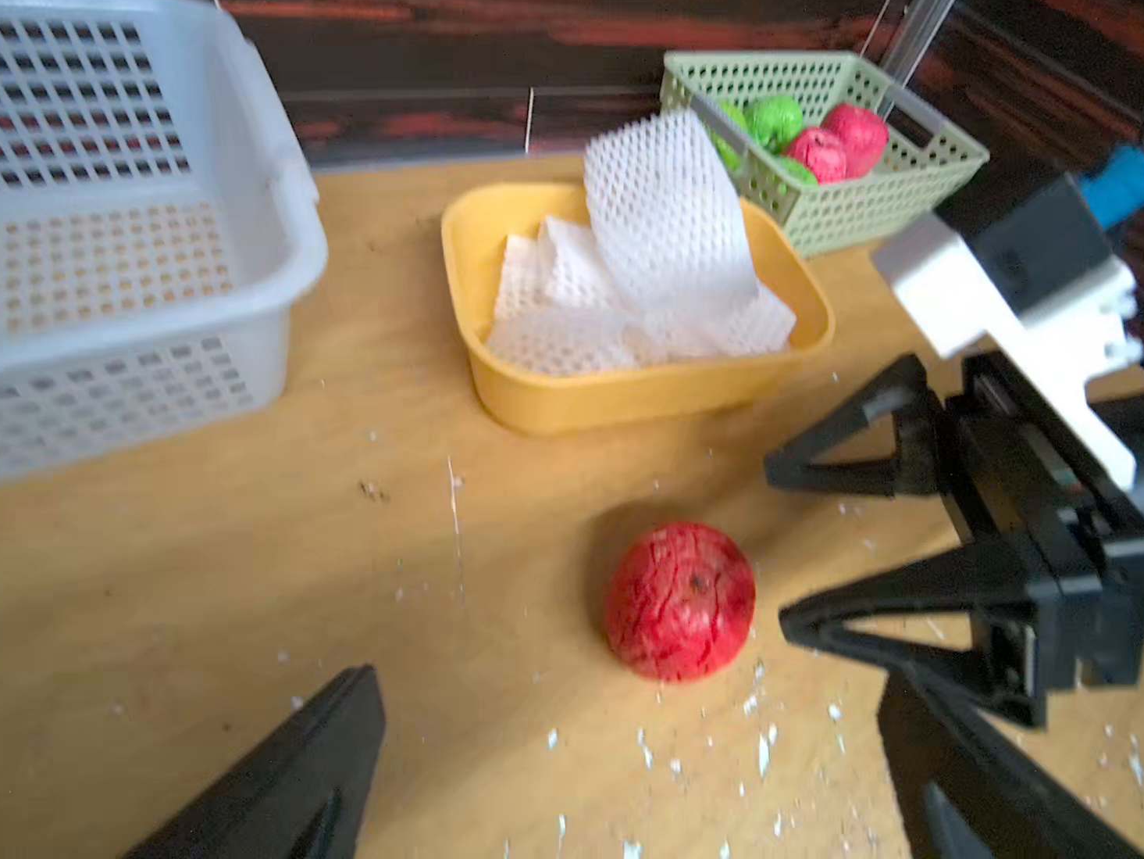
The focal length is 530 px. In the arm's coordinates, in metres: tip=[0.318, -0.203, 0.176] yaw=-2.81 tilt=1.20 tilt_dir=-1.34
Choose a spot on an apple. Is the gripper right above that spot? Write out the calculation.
Apple: at (680, 602)
Where the gripper would land: (526, 801)
Offset right in the picture ≈ 0.053 m
Offset up in the picture ≈ 0.061 m
Picture right, in the arm's axes = (cos(yaw), sin(yaw)) = (cos(-2.81), sin(-2.81)) = (-0.946, -0.326)
Picture up, in the arm's axes = (-sin(yaw), cos(yaw)) = (0.326, -0.946)
Move = offset right * picture right + offset up * picture up = 0.053 * (-0.946, -0.326) + 0.061 * (0.326, -0.946) = (-0.030, -0.075) m
Goal = tip + move = (0.318, -0.203) + (-0.030, -0.075) = (0.288, -0.278) m
Distance to move = sqrt((-0.030)^2 + (-0.075)^2) = 0.081 m
Lined up (within 0.02 m)? 0.081 >= 0.02, so no
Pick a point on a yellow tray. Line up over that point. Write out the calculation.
Yellow tray: at (584, 401)
Where the gripper would land: (526, 801)
Offset right in the picture ≈ 0.010 m
Offset up in the picture ≈ 0.170 m
Picture right, in the arm's axes = (cos(yaw), sin(yaw)) = (cos(-2.81), sin(-2.81)) = (-0.946, -0.326)
Picture up, in the arm's axes = (-sin(yaw), cos(yaw)) = (0.326, -0.946)
Move = offset right * picture right + offset up * picture up = 0.010 * (-0.946, -0.326) + 0.170 * (0.326, -0.946) = (0.046, -0.164) m
Goal = tip + move = (0.318, -0.203) + (0.046, -0.164) = (0.364, -0.367) m
Distance to move = sqrt(0.046^2 + (-0.164)^2) = 0.170 m
Lined up before the move (within 0.02 m)? 0.170 >= 0.02, so no
